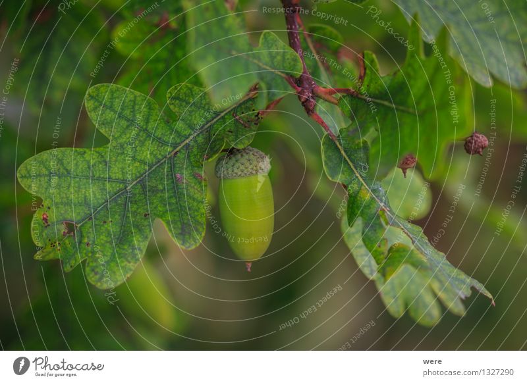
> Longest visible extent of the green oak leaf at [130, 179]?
7.4 cm, roughly.
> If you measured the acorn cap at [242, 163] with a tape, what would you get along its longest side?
It's about 1.5 cm long.
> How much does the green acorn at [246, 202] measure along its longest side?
Best guess, 3.3 cm.
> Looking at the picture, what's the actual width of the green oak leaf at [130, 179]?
About 5.0 cm, judging by the image.
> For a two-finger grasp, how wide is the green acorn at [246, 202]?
roughly 1.4 cm
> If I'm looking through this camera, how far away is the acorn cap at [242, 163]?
22.2 cm, roughly.
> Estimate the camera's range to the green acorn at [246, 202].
21.7 cm, roughly.
